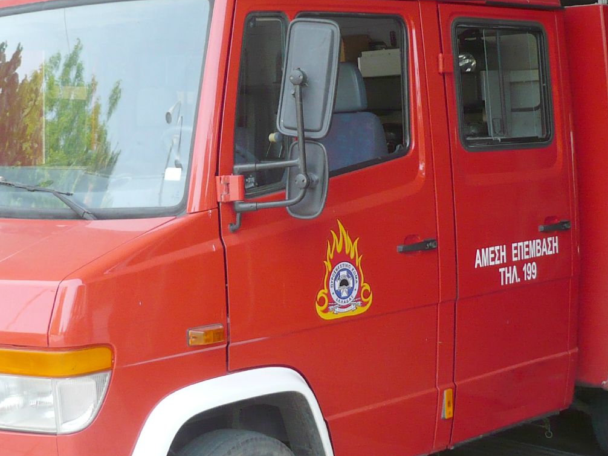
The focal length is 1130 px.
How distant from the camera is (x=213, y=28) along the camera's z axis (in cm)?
375

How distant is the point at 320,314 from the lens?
13.2 ft

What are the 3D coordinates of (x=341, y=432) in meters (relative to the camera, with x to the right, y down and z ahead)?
(0.14, 0.75, 4.13)

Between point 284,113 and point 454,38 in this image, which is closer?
point 284,113

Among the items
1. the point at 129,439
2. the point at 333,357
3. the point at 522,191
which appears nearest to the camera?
the point at 129,439

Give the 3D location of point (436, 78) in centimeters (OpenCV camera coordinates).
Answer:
(53, -60, 448)

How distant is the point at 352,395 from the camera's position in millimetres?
4172

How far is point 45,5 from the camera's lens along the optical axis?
13.9 feet

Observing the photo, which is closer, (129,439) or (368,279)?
(129,439)

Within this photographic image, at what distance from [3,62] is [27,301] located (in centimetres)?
133

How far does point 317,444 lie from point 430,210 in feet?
3.36

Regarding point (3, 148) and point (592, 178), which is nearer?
point (3, 148)

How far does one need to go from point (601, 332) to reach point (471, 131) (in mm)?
1262

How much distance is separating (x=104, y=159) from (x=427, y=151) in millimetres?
1292

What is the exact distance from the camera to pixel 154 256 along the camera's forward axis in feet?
11.5

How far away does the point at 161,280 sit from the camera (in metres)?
3.51

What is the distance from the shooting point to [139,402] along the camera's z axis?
3479mm

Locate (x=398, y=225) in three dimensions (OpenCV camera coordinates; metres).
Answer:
(0.36, -0.01, 4.27)

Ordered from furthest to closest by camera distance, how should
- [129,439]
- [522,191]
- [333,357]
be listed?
[522,191]
[333,357]
[129,439]

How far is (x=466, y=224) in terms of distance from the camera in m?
4.57

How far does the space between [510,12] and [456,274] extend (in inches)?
48.2

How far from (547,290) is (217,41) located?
2.09m

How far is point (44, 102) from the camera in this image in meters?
4.08
